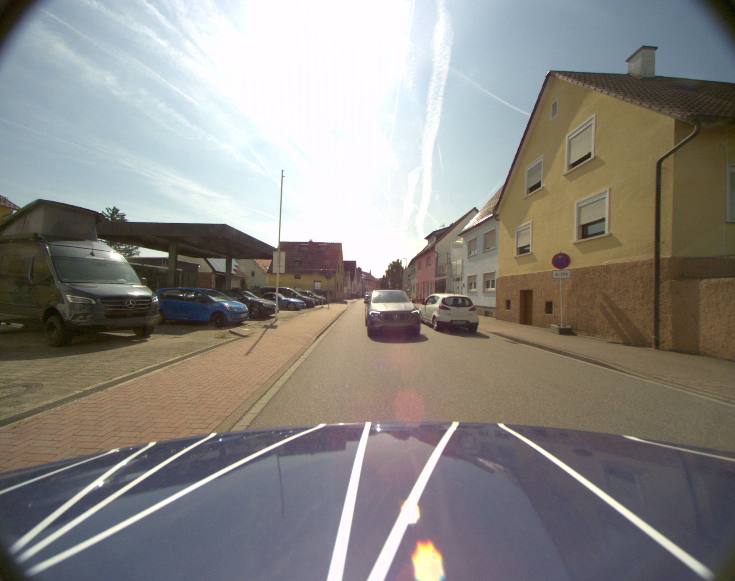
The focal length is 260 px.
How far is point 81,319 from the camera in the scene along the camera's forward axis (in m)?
5.92

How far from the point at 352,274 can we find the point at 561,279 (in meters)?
55.0

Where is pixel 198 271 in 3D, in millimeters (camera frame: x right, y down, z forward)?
(-21174, -2780, 32157)

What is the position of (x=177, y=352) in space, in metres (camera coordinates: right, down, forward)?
(-4.96, 1.52, 6.67)

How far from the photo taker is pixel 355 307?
27694mm

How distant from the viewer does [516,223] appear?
13.0 meters

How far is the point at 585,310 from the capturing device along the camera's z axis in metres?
8.84

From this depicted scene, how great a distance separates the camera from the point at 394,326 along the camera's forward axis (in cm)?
916

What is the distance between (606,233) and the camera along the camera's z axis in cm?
853

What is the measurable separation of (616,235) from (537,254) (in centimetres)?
349

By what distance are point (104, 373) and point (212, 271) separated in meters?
32.6

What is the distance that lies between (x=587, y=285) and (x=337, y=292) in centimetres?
3047

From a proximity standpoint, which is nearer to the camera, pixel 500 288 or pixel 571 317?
pixel 571 317

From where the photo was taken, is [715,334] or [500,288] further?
[500,288]

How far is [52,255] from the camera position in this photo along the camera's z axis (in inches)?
257

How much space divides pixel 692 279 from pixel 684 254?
667 millimetres

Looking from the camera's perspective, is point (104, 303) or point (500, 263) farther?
point (500, 263)

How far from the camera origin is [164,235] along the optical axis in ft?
37.7

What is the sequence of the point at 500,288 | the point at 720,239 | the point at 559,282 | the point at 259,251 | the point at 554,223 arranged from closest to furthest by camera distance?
the point at 720,239 < the point at 559,282 < the point at 554,223 < the point at 500,288 < the point at 259,251

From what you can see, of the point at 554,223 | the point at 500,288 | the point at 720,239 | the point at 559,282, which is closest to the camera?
the point at 720,239

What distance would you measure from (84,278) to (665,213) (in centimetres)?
1593

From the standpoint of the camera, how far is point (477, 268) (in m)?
17.7

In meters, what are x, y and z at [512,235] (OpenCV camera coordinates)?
(7.36, -2.97, 13.22)
